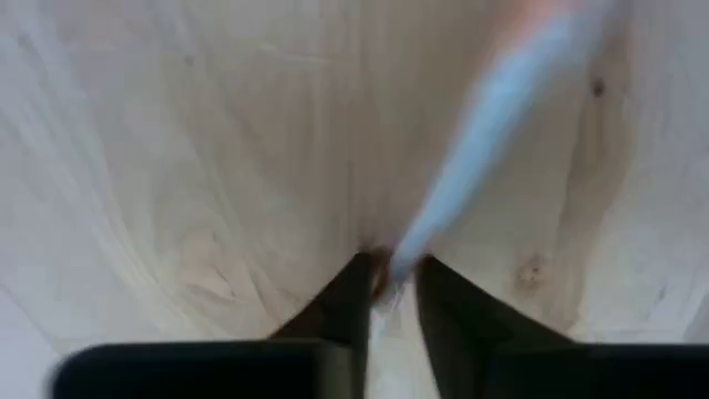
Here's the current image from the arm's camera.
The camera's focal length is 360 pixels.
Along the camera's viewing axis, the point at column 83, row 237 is 11.4 centimetres out.
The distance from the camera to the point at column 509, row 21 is 6.8 centimetres.
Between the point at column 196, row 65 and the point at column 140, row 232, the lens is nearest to the point at column 196, row 65.
